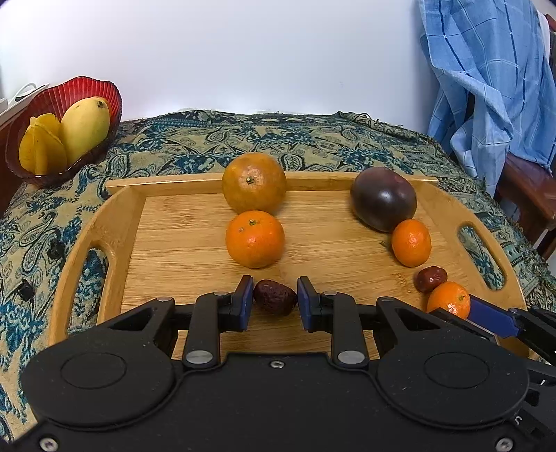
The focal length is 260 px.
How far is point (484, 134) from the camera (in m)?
0.411
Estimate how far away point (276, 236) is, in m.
0.177
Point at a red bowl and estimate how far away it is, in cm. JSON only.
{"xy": [87, 94], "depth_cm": 32.5}
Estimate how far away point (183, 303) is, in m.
0.162
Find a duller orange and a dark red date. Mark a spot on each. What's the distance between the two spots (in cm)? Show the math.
Duller orange: pixel (254, 183), depth ≈ 19.7 cm
Dark red date: pixel (275, 297), depth ≈ 15.6 cm
Offset across the image ≈ 7.8 cm
Depth offset = 19.7 − 15.6 = 4.1 cm
Straight-line distance = √(offset across the image² + depth offset²) = √(7.8² + 4.1²) = 8.8 cm
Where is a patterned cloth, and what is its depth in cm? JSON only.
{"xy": [313, 143], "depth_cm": 37.8}
